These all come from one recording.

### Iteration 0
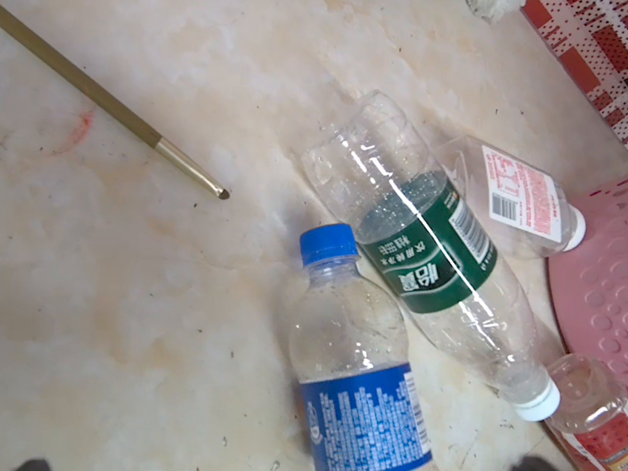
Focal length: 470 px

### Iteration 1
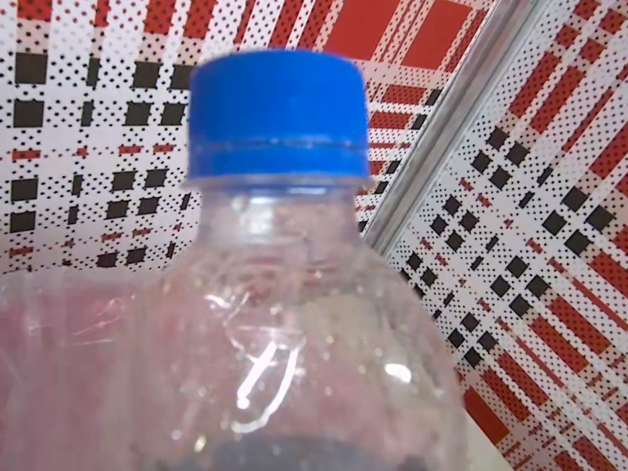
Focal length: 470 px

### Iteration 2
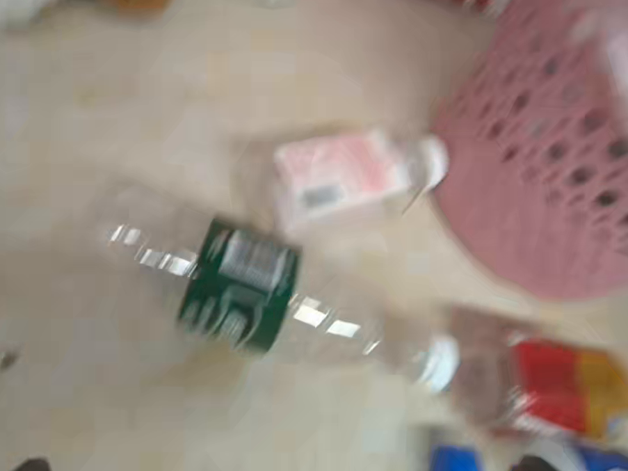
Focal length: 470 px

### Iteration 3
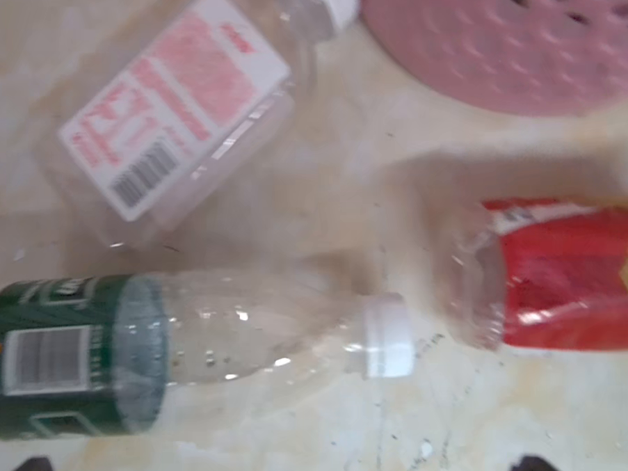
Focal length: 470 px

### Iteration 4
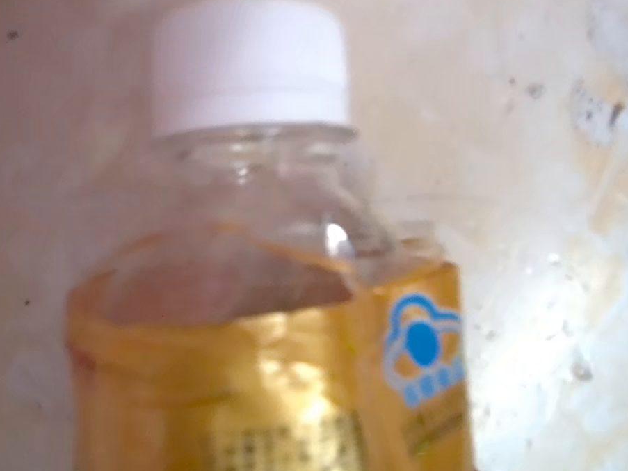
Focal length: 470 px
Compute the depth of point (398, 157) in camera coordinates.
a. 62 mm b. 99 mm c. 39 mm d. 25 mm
b

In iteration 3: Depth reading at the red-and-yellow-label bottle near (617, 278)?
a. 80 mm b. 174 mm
b

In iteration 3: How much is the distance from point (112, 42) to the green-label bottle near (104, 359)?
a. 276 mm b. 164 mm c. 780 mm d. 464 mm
b

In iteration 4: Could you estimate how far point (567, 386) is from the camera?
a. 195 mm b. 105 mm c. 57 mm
b

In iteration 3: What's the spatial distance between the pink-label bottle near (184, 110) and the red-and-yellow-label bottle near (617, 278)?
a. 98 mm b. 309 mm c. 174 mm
c

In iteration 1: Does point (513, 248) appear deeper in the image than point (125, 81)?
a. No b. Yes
b

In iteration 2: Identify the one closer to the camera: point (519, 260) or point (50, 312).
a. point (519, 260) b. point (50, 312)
b

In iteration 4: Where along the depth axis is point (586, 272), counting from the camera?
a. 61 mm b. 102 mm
b

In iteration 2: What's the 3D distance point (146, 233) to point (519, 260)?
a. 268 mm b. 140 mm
a

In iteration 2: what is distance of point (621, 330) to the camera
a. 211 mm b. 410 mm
b

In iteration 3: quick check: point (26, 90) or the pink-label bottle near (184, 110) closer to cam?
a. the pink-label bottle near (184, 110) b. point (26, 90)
a

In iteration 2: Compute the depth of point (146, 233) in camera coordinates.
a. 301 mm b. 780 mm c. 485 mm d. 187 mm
a

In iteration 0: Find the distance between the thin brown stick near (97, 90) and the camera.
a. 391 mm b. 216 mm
b

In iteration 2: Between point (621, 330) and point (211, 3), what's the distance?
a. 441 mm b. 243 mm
a

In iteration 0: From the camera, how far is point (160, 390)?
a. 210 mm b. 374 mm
a

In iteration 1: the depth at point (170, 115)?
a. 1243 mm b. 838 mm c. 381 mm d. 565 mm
c

